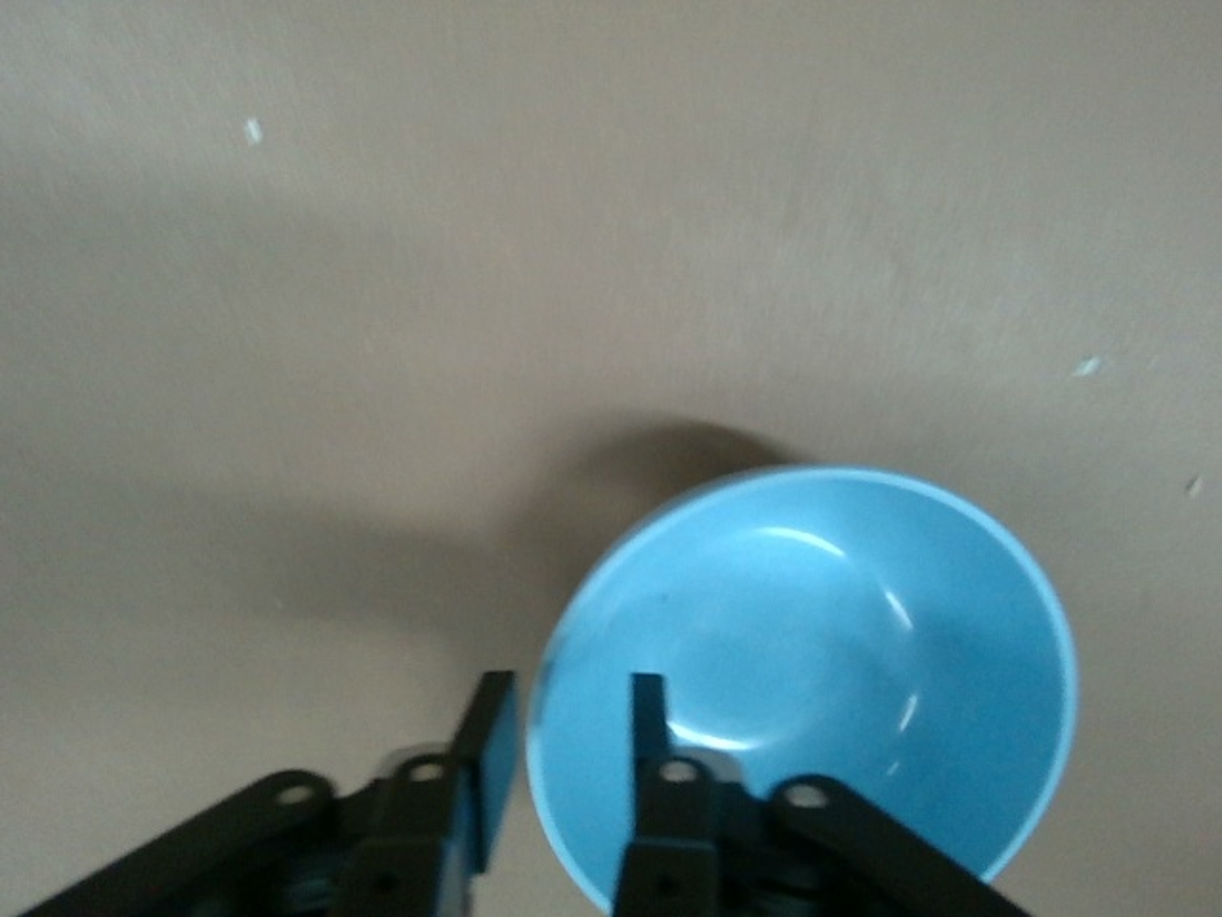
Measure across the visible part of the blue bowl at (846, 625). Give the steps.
Real span ≈ 12.7 cm
Opposite edges: (531, 702), (1073, 658)
Span in pixels = √((1073 - 531)² + (702 - 658)²) = 544 px
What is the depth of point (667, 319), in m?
0.20
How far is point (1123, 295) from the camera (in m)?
0.21
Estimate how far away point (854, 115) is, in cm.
19.1
